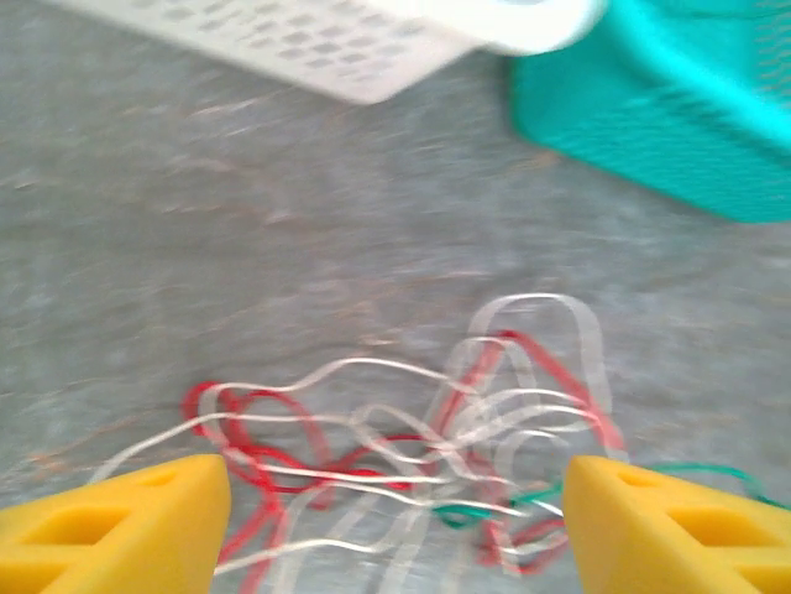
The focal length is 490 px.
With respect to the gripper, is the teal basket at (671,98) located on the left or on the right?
Right.
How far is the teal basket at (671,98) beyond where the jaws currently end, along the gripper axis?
5.4 in.
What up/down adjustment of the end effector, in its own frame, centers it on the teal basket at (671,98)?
Up: 2.4 in.
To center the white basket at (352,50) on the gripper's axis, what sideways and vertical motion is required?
Left: 0.7 in, up: 3.0 in.
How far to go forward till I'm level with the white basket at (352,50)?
5.1 in.
